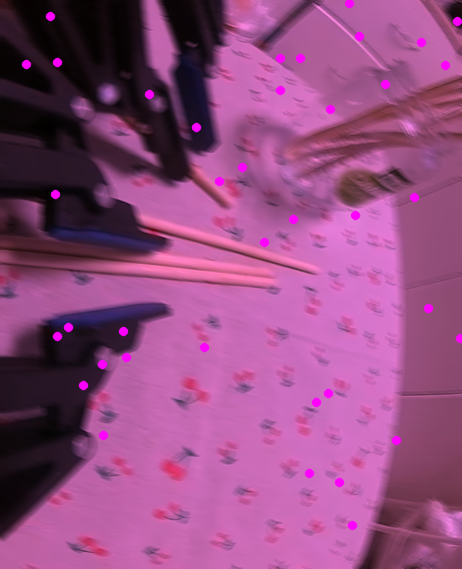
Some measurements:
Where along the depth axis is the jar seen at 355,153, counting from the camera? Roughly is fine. 14 cm
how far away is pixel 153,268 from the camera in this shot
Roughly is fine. 13 cm
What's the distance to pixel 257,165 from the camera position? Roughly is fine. 18 cm
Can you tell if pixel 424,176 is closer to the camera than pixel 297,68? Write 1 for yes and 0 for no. 1
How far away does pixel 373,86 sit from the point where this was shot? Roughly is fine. 12 cm
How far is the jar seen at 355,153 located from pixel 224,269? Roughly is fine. 10 cm
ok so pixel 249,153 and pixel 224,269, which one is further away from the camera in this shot pixel 249,153
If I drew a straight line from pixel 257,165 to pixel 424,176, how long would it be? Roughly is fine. 11 cm
